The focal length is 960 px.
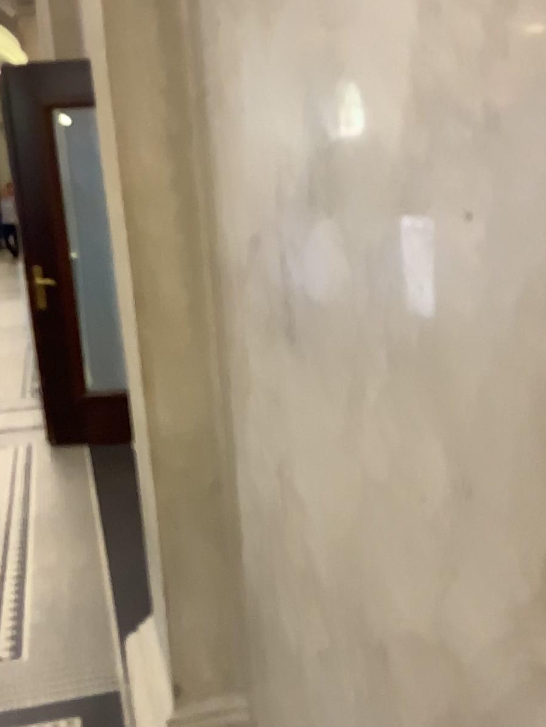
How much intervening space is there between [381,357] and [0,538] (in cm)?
366

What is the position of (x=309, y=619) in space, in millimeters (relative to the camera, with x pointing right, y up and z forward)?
(56, -396, 1465)

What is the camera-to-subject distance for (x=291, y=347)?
1.41m

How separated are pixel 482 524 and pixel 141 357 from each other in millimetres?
1393

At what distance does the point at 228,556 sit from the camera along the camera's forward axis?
7.26 ft

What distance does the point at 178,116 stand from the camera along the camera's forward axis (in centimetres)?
206

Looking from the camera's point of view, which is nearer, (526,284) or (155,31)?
(526,284)

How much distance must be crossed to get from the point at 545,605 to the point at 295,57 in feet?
2.60

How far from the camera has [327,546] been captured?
1.32 metres

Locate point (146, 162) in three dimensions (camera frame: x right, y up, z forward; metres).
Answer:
(-0.27, 0.42, 2.07)

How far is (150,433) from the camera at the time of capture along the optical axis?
2.16 m

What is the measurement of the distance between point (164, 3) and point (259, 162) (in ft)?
2.35

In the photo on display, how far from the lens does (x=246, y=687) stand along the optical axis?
220 centimetres

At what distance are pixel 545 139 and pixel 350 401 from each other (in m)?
0.55

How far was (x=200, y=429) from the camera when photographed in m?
2.17

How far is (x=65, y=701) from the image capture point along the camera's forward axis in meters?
2.87

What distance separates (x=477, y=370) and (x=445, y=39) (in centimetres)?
27

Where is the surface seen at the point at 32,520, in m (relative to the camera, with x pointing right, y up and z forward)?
(-1.13, -0.74, 4.53)

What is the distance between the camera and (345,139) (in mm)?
1069
